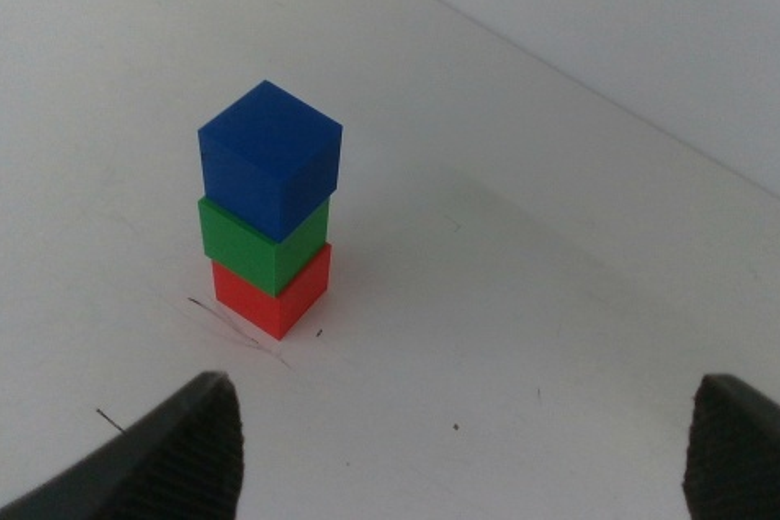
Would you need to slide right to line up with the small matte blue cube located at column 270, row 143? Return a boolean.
false
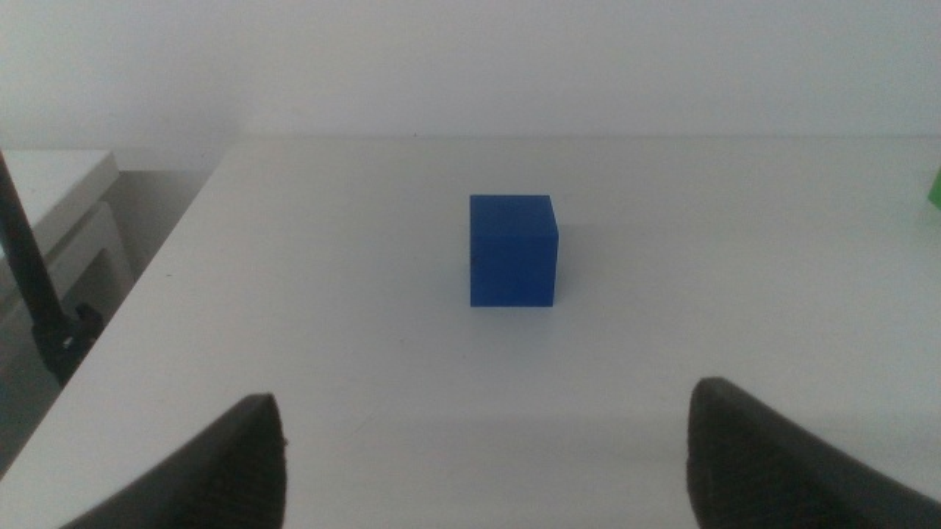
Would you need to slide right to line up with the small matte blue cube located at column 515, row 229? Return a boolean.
true
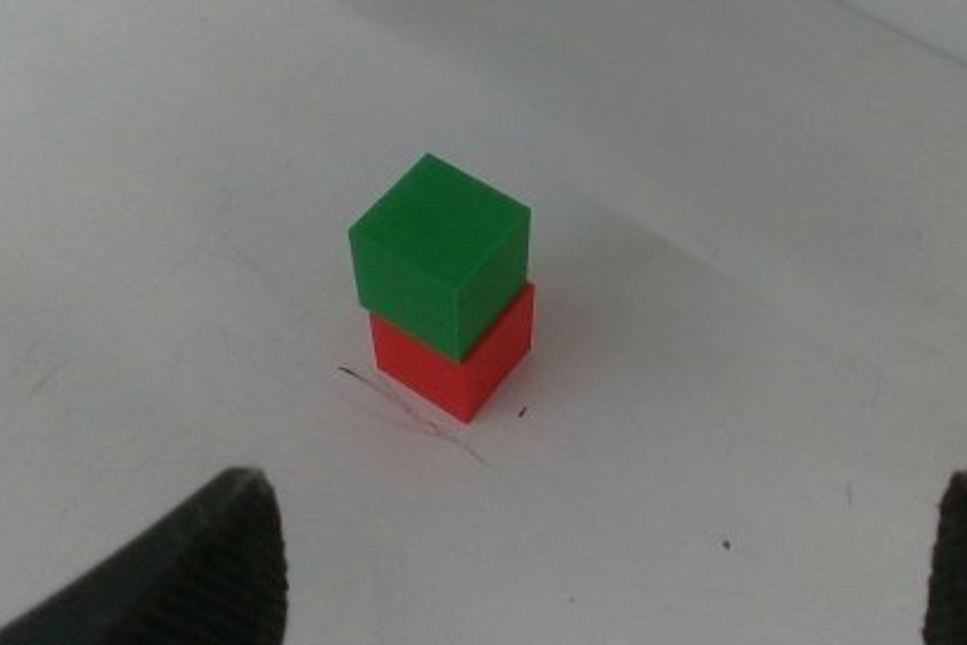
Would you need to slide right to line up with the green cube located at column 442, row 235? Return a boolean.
false
